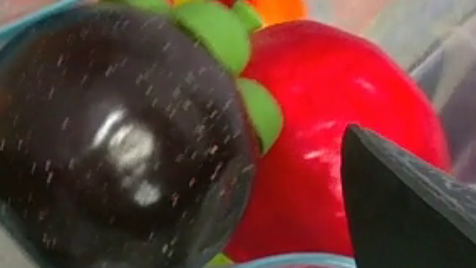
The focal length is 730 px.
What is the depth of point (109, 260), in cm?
13.4
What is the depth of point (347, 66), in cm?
17.9
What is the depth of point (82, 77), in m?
0.136
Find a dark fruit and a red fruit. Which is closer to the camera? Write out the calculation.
Dark fruit: pixel (109, 138), depth ≈ 13.1 cm
Red fruit: pixel (331, 76), depth ≈ 17.6 cm
Depths: 13.1 < 17.6
Answer: dark fruit
